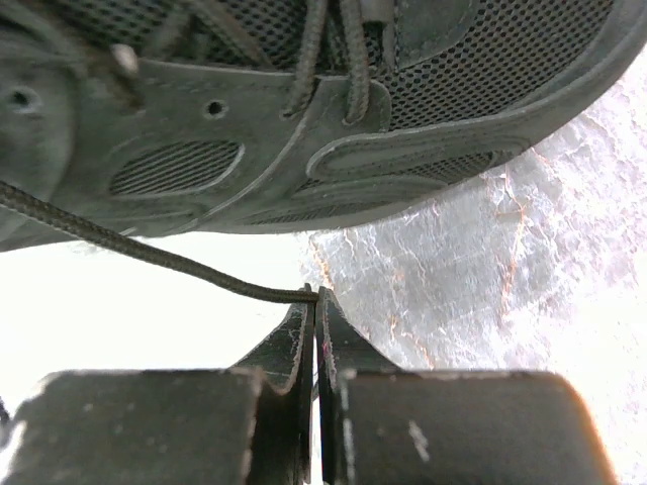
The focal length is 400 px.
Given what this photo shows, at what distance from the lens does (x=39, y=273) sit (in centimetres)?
17.3

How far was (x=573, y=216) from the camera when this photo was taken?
0.168 metres

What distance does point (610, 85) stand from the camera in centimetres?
10.8

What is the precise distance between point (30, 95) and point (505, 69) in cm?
9.8

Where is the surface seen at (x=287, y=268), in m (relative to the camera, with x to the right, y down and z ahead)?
(-0.015, 0.011, 0.173)

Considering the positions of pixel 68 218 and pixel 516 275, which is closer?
pixel 68 218

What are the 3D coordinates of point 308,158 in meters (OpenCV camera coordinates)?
(-0.003, -0.020, 0.095)

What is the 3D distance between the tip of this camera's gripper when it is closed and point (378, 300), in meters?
0.039

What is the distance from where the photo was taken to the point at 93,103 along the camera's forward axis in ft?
0.217

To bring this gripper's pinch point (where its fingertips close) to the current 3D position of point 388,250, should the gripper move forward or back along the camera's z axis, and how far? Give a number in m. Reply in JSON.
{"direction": "forward", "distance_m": 0.022}

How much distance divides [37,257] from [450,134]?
17.6 cm

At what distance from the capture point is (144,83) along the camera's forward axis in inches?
2.66

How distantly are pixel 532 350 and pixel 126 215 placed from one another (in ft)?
0.583

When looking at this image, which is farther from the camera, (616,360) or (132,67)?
(616,360)

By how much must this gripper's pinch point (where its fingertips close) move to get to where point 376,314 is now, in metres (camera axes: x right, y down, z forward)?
(0.027, 0.011, 0.029)

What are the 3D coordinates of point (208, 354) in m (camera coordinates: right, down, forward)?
(-0.052, 0.051, 0.182)

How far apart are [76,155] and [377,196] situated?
0.080m

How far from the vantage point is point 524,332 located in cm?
18.0

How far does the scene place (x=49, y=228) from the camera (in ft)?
0.318

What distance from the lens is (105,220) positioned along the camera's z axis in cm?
9.7

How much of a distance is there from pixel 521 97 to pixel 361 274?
0.095m

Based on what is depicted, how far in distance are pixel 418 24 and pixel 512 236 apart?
0.115 metres

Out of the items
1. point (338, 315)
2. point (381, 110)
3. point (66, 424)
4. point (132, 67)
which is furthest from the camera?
point (338, 315)

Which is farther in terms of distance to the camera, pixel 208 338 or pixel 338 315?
pixel 208 338

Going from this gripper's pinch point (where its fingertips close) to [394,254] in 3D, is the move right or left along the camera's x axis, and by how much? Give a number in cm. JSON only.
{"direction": "right", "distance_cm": 3.4}

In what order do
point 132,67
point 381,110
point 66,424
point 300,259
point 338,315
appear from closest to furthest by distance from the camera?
point 66,424 < point 132,67 < point 381,110 < point 338,315 < point 300,259

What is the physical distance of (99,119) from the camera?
6.9cm
